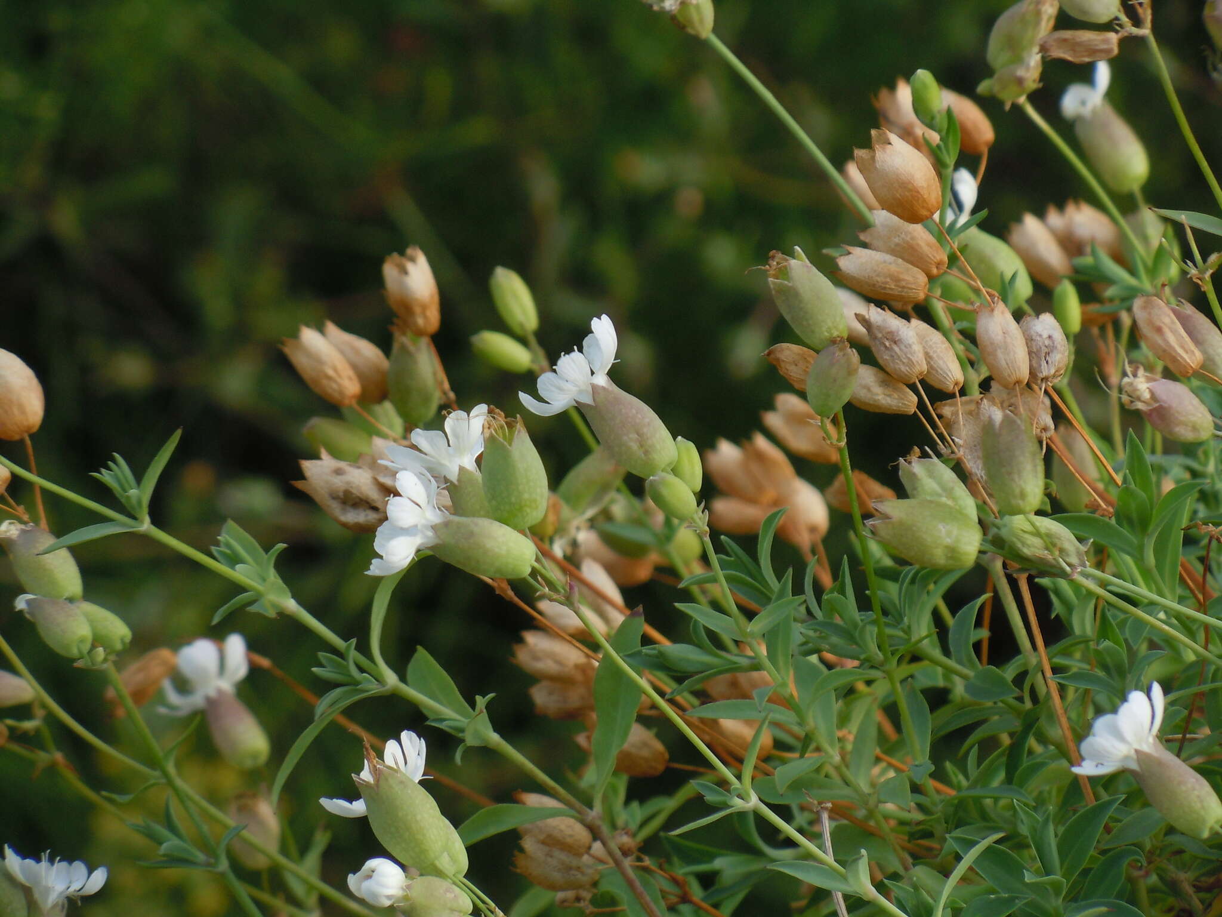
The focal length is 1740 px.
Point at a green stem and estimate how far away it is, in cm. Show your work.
Location: (793, 129)
Opposite edges: (710, 36), (872, 224)
Span in pixels = √((872 - 710)² + (224 - 36)²) = 248 px
True span ≈ 3.9 cm
Depth = focal length · true span / span in pixels = 1740 · 3.9 / 248 = 27.4 cm
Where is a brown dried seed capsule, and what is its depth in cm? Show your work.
Location: (900, 177)
Opposite edges: (870, 131), (932, 214)
Span in pixels = √((932 - 870)² + (214 - 131)²) = 104 px
True span ≈ 1.4 cm
Depth = focal length · true span / span in pixels = 1740 · 1.4 / 104 = 23.4 cm
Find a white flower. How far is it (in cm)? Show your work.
Location: (390, 759)
Opposite edges: (333, 814), (422, 739)
Span in pixels = √((422 - 333)² + (814 - 739)²) = 116 px
True span ≈ 1.6 cm
Depth = focal length · true span / span in pixels = 1740 · 1.6 / 116 = 24.0 cm
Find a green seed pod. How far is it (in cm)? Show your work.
Location: (413, 823)
Opposite edges: (379, 765), (443, 874)
Span in pixels = √((443 - 379)² + (874 - 765)²) = 126 px
True span ≈ 1.6 cm
Depth = focal length · true span / span in pixels = 1740 · 1.6 / 126 = 22.1 cm
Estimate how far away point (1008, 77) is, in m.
0.273
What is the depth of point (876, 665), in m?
0.240
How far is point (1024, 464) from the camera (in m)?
0.216
